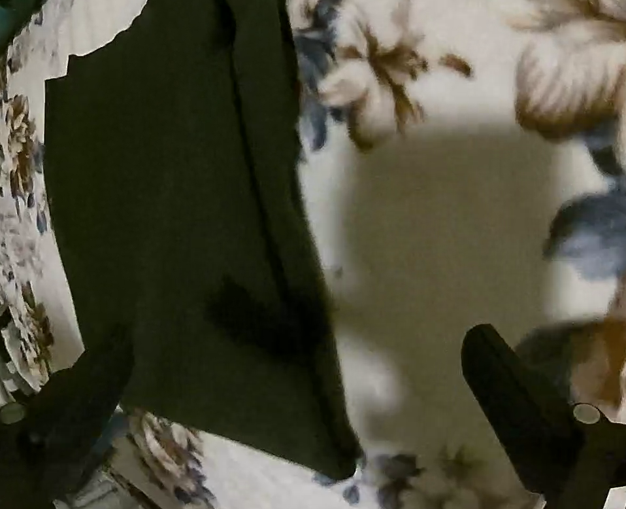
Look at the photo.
What depth does the camera see the point at (449, 426) at?
Answer: About 18.8 centimeters from the camera.
From where this photo was taken, how far away is the point at (554, 86)?
Answer: About 12.6 centimeters.
distance camera the point at (321, 386)
Answer: About 22.8 centimeters from the camera.
camera to the point at (534, 255) distance pls
Answer: Around 14.7 centimeters.
Determine the additional camera distance of the point at (76, 144) over the point at (385, 130).
Answer: 16.7 centimeters farther.
What distance is the point at (420, 63) from the camera at?
Answer: Close to 15.6 centimeters.
